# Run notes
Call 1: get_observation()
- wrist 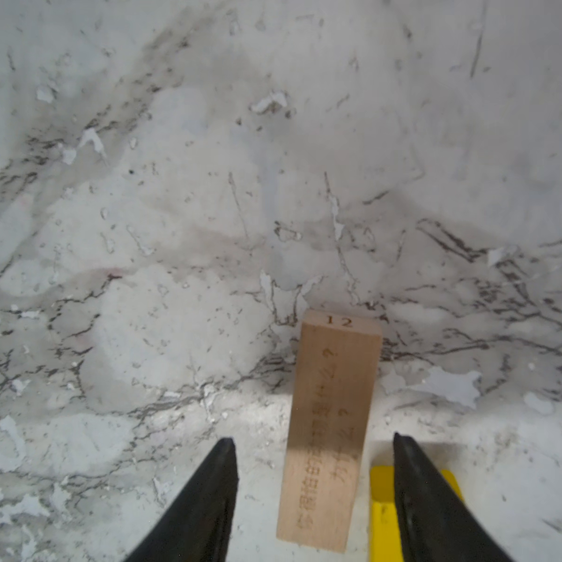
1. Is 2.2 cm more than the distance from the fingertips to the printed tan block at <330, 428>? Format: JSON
{"estimate": true}
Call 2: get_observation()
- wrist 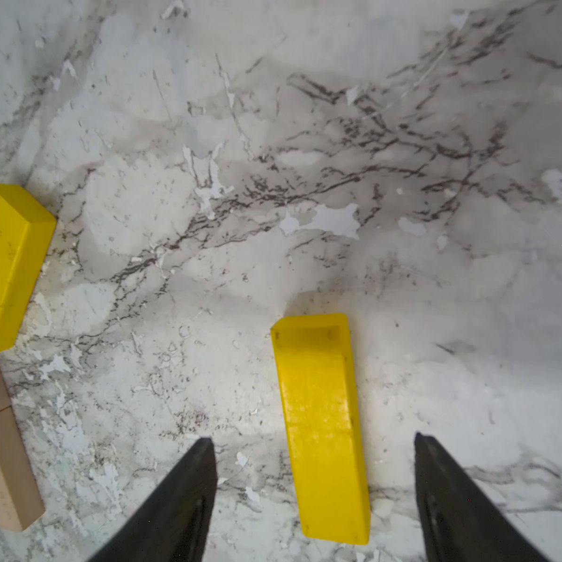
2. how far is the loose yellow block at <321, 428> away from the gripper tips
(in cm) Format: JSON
{"estimate_cm": 3.4}
